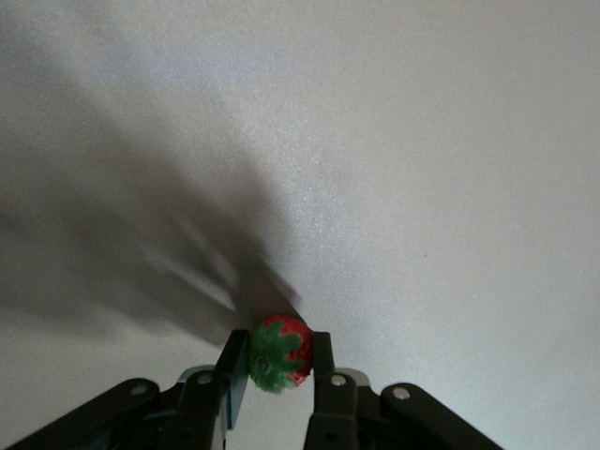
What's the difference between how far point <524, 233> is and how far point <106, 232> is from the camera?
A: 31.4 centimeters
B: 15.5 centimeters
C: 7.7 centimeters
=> C
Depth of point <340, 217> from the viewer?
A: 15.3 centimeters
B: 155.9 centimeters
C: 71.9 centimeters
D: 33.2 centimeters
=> A
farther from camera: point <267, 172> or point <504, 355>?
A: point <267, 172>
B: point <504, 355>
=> B
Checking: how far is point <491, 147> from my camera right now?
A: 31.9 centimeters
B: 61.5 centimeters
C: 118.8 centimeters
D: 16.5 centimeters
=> D
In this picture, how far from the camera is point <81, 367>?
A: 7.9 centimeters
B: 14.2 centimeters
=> B
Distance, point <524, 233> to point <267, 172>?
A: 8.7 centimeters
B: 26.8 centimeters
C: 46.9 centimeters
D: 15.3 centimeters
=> D
